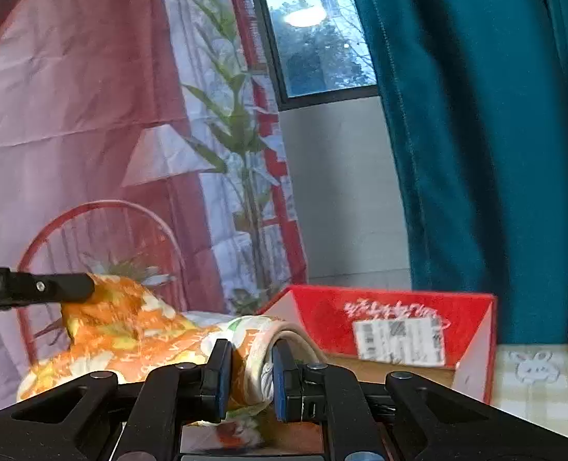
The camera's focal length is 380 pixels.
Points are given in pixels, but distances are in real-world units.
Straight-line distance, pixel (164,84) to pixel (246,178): 358 mm.
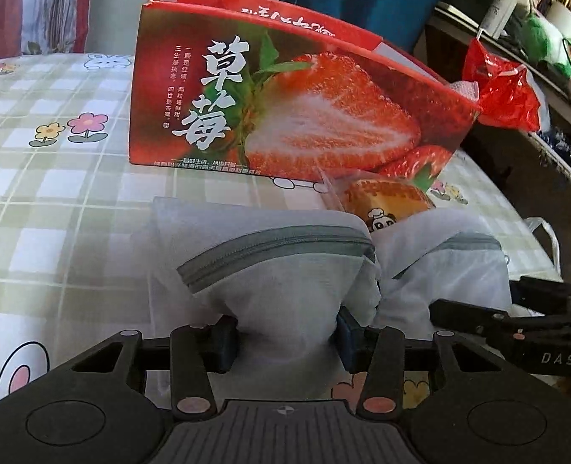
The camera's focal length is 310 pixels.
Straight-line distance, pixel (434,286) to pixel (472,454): 136 mm.
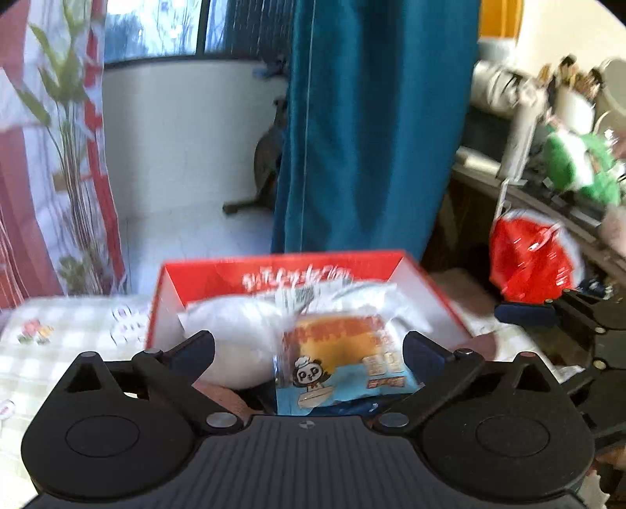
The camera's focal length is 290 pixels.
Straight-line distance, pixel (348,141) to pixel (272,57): 1429 mm.
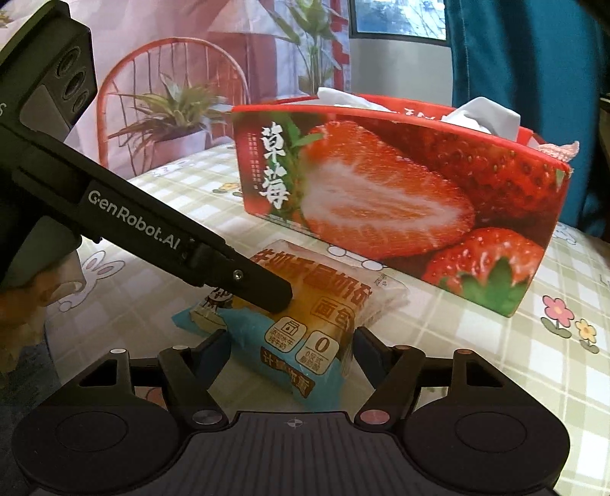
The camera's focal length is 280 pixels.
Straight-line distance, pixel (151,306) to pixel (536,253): 296 mm.
